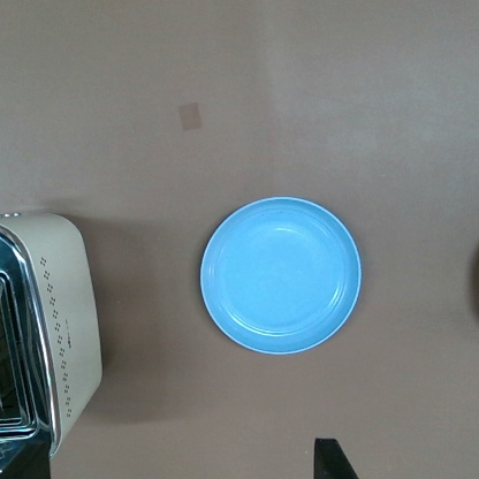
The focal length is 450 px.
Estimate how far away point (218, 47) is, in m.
0.527
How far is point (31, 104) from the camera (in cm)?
54.2
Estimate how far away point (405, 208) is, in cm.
55.9
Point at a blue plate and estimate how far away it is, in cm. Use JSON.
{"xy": [280, 278], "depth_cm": 56.9}
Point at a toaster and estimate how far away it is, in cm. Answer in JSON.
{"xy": [8, 275], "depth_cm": 39.6}
